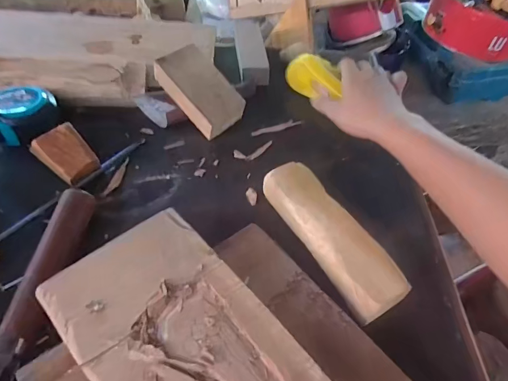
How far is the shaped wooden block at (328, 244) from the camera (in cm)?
35.5
